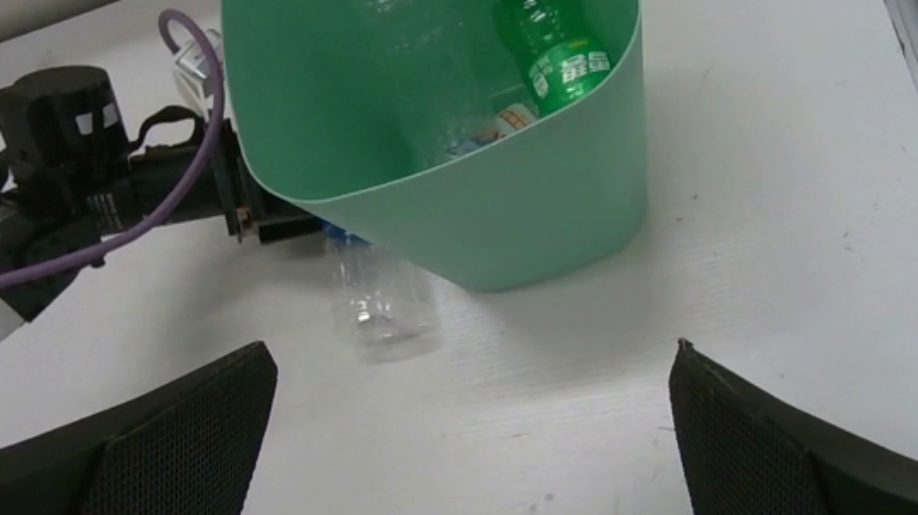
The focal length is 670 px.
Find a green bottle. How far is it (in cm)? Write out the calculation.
Position in the image: (543, 28)
Edges: (514, 56), (586, 17)
Size in the image = √((586 - 514)² + (56 - 17)²) = 82 px
True size ≈ 5.6 cm
Depth = focal length · true size / size in the image = 670 · 5.6 / 82 = 45.8 cm
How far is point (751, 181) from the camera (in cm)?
51.5
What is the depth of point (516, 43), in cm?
46.1
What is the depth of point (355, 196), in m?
0.305
